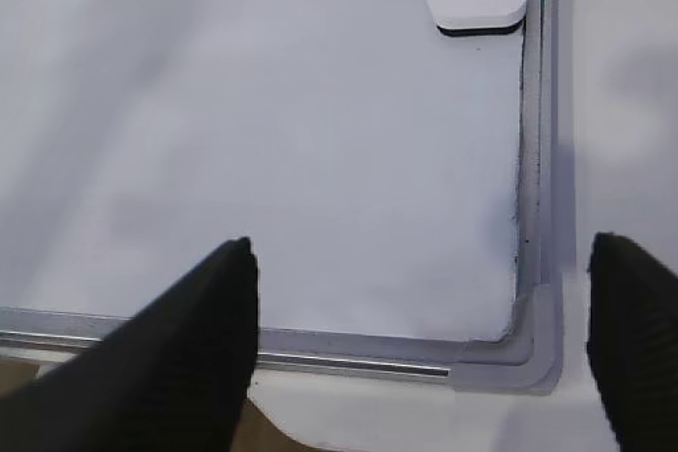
[request] Along the gripper's forward direction, how far do the fingertips have left to the board @ (370, 272) in mm? Tell me briefly.
[reply] Approximately 179 millimeters.
[request] What's the lateral misalignment of the board @ (370, 272) relative to the jaws in mm? Tell me briefly.
[reply] Probably 23 millimeters left.
